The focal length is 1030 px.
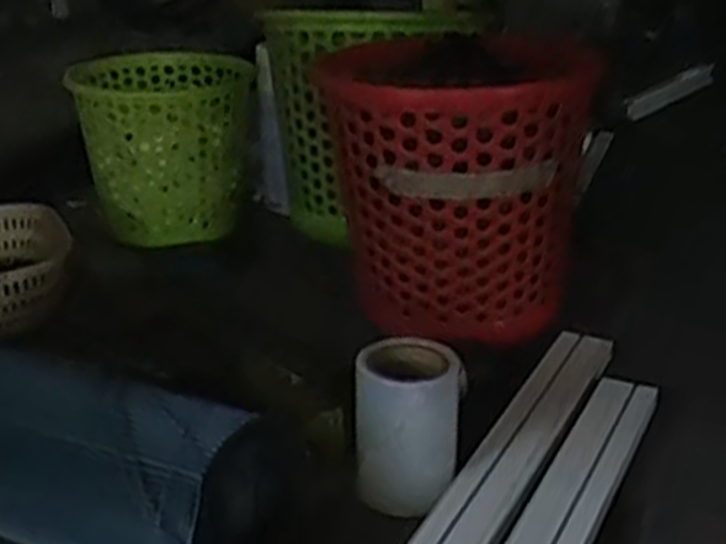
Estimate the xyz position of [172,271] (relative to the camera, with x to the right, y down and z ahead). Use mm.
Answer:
(-218, -1, 1181)

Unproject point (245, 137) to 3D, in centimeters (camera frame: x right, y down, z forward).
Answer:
(-15.5, -17.7, 135.8)

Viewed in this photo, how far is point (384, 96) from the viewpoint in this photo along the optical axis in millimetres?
838

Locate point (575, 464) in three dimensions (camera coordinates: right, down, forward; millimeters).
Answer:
(152, 138, 740)

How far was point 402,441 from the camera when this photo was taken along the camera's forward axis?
0.72 meters

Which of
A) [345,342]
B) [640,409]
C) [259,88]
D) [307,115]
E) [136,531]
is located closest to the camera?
[136,531]

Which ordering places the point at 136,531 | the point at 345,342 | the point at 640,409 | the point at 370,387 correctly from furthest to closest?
1. the point at 345,342
2. the point at 640,409
3. the point at 370,387
4. the point at 136,531

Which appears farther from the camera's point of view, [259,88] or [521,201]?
[259,88]

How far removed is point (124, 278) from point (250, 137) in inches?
12.45

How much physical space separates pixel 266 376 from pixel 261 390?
0.02 meters

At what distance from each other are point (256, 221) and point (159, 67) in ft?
0.80

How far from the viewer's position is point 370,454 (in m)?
0.73

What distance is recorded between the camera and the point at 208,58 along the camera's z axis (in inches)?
50.44

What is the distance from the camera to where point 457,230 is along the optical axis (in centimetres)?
87.9

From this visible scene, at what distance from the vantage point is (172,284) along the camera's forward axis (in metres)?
1.15

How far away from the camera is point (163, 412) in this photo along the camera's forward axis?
2.048 ft

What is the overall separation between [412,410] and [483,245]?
221mm

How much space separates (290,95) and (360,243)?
0.906 ft

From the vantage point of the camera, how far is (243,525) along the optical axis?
24.04 inches

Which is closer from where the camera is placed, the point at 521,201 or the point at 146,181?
the point at 521,201

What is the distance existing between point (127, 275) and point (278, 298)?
0.17 meters

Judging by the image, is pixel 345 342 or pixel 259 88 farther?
pixel 259 88

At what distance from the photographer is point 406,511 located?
0.74m
